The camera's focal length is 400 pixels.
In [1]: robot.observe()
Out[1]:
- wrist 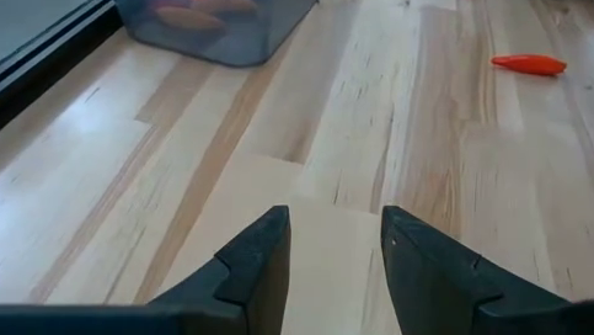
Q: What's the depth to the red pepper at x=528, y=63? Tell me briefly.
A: The depth is 306 millimetres.
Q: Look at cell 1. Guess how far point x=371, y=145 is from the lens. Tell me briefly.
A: Somewhere near 248 millimetres.
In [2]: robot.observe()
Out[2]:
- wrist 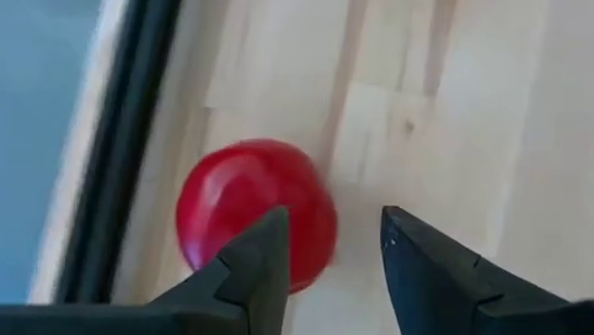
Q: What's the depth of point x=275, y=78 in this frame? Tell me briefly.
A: Approximately 202 millimetres.
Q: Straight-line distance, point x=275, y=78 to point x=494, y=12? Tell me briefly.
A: Best guess: 112 millimetres.
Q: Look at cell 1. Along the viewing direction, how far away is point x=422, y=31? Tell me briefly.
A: Close to 348 millimetres.
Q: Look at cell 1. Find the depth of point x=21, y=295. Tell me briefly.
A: Around 175 millimetres.
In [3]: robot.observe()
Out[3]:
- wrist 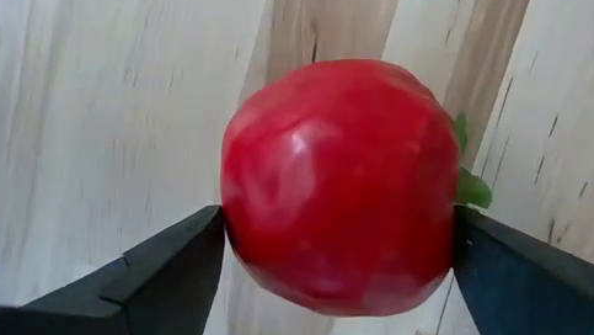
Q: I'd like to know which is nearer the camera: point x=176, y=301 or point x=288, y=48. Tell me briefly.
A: point x=176, y=301
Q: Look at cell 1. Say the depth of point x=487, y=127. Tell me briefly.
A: Roughly 264 millimetres from the viewpoint.
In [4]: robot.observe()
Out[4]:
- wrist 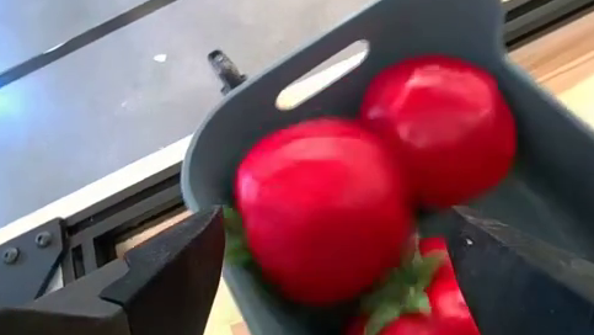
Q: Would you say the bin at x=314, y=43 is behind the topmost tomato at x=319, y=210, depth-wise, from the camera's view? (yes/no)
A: Yes
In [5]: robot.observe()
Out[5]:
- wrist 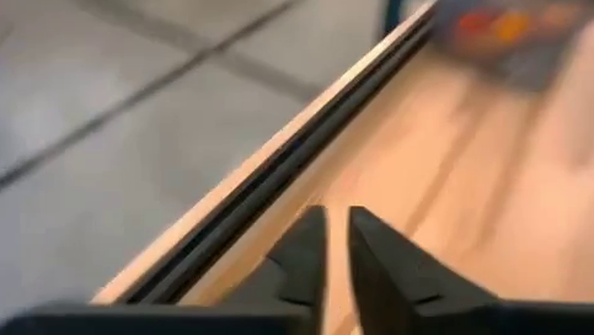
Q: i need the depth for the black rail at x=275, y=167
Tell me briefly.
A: 292 millimetres.
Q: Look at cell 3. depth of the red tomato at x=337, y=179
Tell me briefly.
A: It's about 82 millimetres away.
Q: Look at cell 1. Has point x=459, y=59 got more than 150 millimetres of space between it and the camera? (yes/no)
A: Yes
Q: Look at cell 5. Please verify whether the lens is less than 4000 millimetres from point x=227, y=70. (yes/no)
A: Yes
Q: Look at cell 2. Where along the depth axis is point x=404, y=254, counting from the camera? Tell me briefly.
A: Roughly 87 millimetres from the viewpoint.
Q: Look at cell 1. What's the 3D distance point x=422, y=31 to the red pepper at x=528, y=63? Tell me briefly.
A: Estimated: 91 millimetres.
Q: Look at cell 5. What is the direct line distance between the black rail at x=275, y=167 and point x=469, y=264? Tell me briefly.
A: Best guess: 144 millimetres.
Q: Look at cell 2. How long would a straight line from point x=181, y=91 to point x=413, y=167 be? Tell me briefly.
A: I get 125 millimetres.
